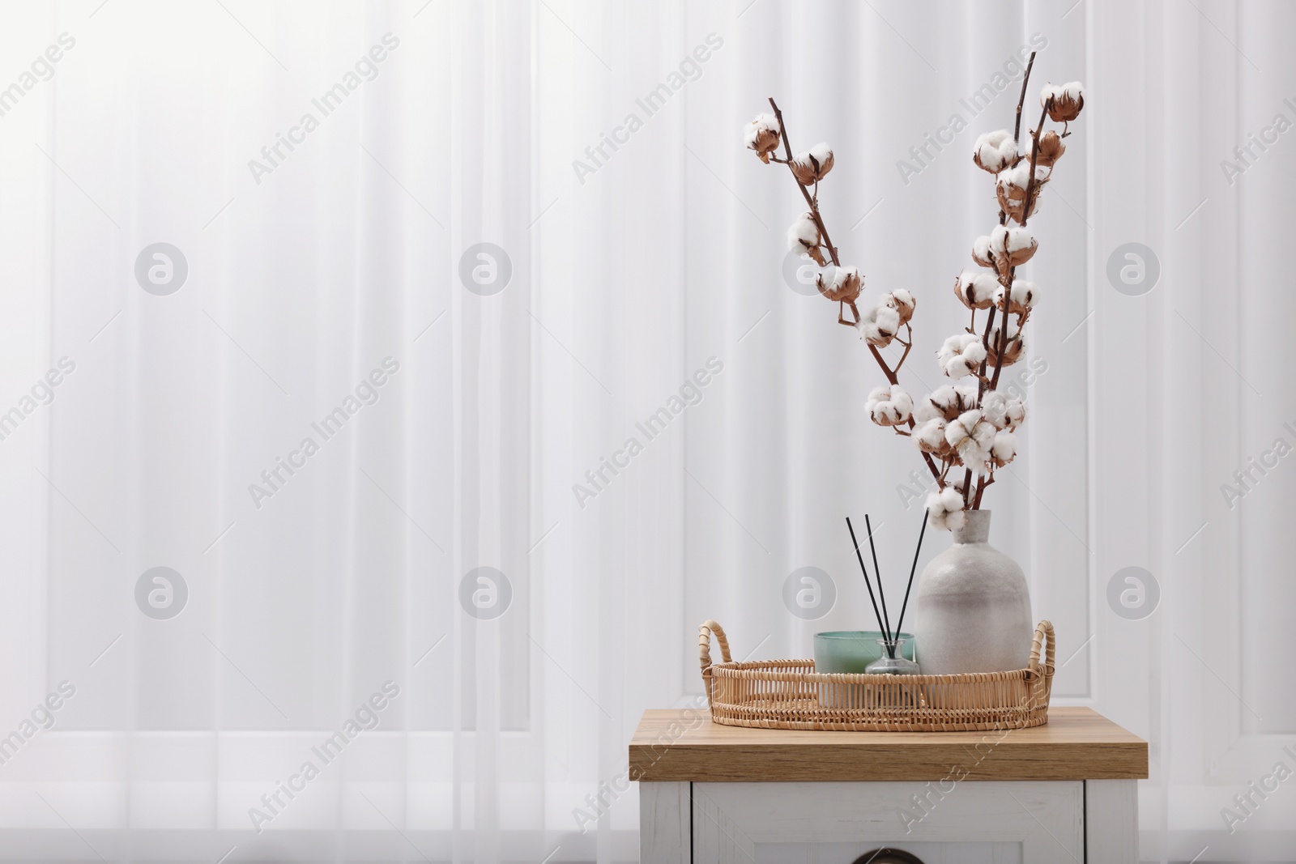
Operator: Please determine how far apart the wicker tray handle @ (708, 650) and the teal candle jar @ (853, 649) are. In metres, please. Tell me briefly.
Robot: My estimate is 0.14 m.
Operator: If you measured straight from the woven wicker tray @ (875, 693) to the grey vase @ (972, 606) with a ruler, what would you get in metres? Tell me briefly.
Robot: Somewhere around 0.13 m.
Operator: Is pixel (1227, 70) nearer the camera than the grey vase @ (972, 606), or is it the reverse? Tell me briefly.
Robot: The grey vase @ (972, 606) is closest.
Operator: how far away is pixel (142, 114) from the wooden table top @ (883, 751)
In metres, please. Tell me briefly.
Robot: 1.27 m
